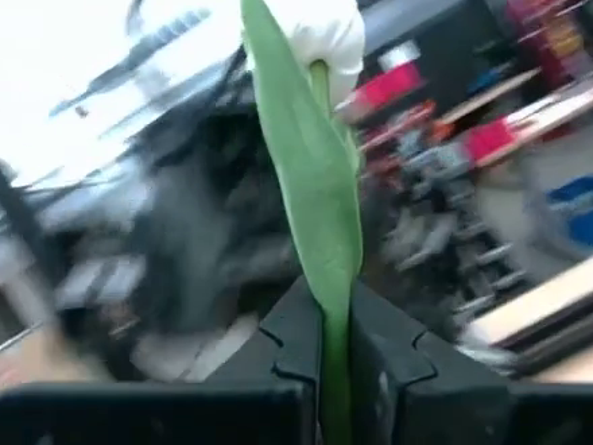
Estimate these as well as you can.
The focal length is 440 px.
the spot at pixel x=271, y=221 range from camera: 19.6 centimetres
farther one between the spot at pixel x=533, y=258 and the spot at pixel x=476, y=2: The spot at pixel x=476, y=2
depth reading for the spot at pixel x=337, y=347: 8.9 centimetres
